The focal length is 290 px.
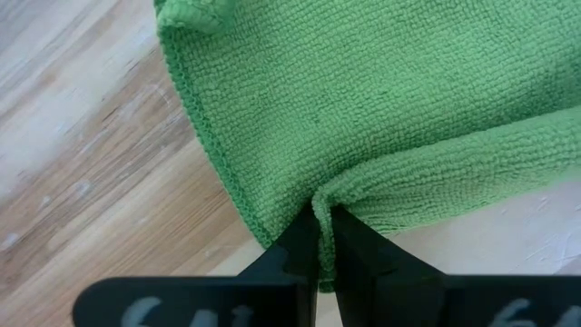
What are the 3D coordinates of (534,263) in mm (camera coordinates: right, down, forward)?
(90, 36, 108)

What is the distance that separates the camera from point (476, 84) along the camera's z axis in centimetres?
9.4

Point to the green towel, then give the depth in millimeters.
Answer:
(324, 197), 93 millimeters

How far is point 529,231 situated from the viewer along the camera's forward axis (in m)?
0.106

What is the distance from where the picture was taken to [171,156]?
0.105 metres

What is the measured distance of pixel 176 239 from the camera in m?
0.110

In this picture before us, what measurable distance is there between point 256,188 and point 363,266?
0.049 m

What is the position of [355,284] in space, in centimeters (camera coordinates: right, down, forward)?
(1.5, 2.8, 7.0)

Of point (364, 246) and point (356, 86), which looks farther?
point (356, 86)

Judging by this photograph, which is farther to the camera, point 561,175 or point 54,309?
point 54,309

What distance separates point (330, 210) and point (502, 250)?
0.225 ft

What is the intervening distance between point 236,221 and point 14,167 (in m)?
0.083

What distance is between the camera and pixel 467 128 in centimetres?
9.6

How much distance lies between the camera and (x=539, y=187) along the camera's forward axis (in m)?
0.101

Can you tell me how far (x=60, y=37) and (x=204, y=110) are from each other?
55 mm

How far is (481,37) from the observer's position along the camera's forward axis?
3.71 inches

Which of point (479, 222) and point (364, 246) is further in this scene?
point (479, 222)

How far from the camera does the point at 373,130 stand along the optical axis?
0.095m
